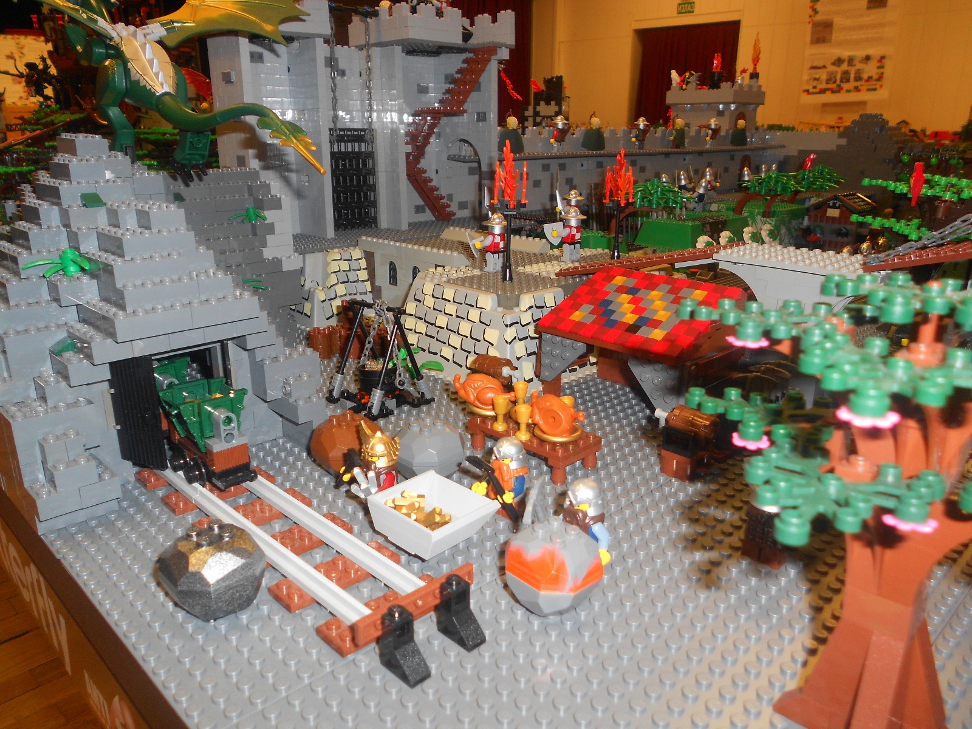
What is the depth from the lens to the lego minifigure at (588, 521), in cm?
28.4
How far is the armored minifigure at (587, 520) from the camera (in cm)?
28.4
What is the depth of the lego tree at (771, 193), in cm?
95.0
